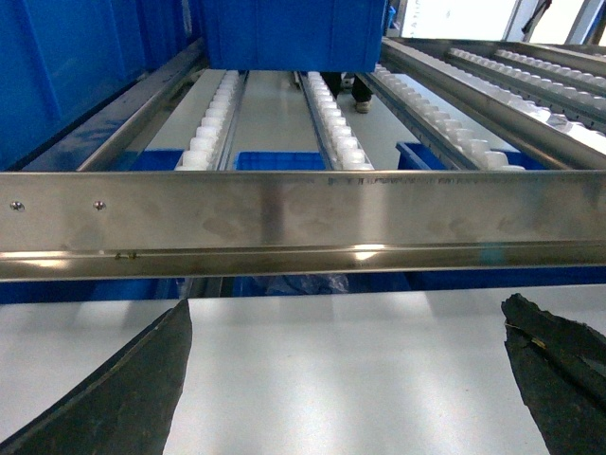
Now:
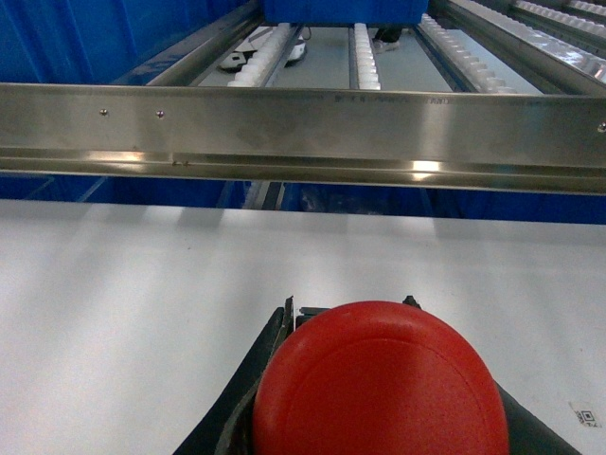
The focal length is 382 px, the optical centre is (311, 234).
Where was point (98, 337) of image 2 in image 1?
out of view
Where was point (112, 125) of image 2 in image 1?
[29, 221]
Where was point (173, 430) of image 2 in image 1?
out of view
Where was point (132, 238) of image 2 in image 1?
[61, 352]
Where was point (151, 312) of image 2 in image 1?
out of view
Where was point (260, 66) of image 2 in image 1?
[216, 127]
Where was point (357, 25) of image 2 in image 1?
[311, 73]
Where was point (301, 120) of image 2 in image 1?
[286, 207]
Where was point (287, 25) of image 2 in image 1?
[235, 72]
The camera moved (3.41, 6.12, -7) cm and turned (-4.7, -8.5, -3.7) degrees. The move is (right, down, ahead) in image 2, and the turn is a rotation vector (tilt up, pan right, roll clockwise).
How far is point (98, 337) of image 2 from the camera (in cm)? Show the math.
Match in image 1: out of view, so can't triangulate
Estimated depth ≈ 37.0 cm
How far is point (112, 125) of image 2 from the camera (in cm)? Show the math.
Match in image 1: (29, 221)
Lens distortion: small
With the camera's turn undone = (29, 221) rotated by (4.7, 8.5, 3.7) degrees = (109, 177)
Shift in y = 177 - 125 = 52 px
Pixels from centre = 177 - 234 = -57 px
Depth = (focal length × move down - pixels from centre × move ahead) / shift = (382 × 6.12 - (-57) × (-7)) / 52 = (2337.84 - 399) / 52 = 1938.84 / 52 = 37.3 cm
